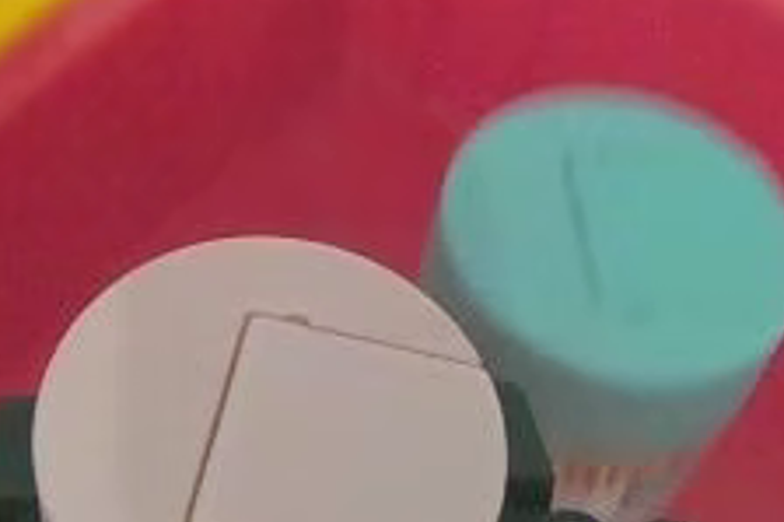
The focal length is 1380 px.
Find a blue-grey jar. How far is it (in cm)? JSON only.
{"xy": [617, 257], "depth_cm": 18.0}
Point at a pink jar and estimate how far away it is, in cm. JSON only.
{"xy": [285, 401], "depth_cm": 15.1}
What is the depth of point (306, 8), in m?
0.280
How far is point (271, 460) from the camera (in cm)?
14.8
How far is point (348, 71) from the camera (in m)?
0.308
